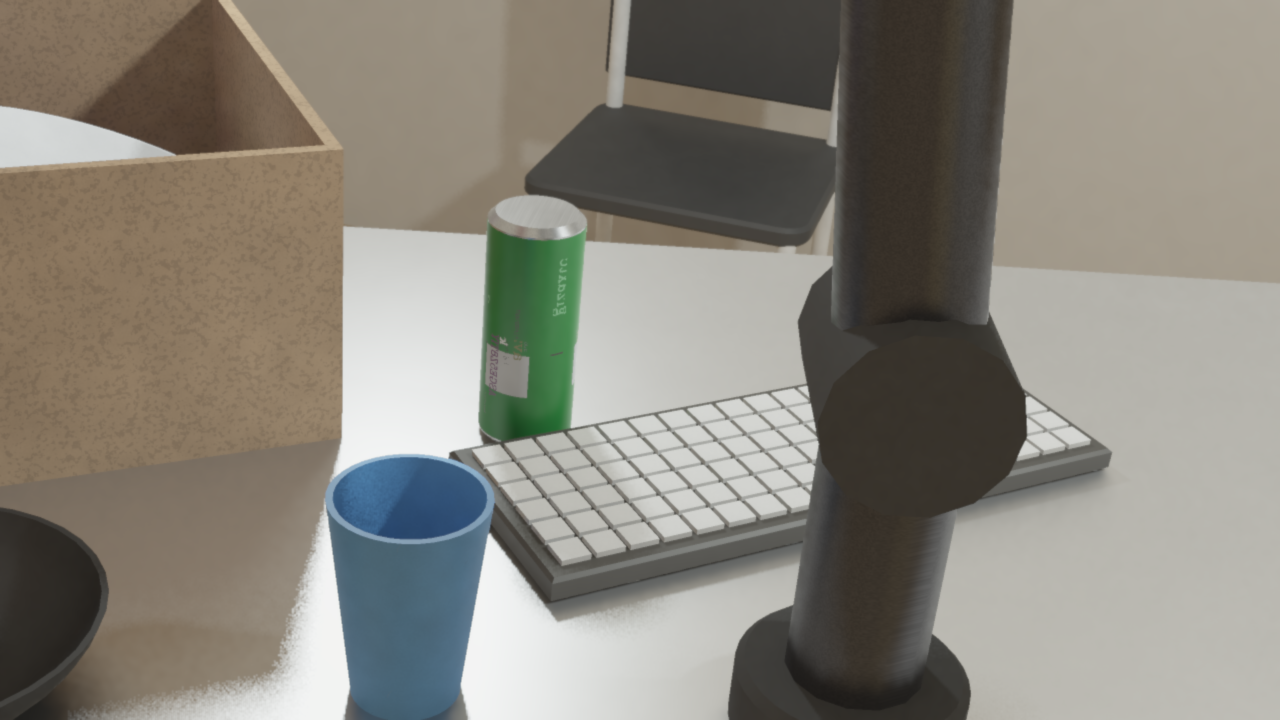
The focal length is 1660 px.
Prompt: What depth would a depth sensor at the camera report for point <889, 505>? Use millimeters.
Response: 632 mm

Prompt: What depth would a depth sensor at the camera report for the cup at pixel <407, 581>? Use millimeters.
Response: 672 mm

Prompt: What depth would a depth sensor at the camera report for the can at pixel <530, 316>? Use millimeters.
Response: 883 mm

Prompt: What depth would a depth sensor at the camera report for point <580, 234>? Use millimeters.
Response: 877 mm

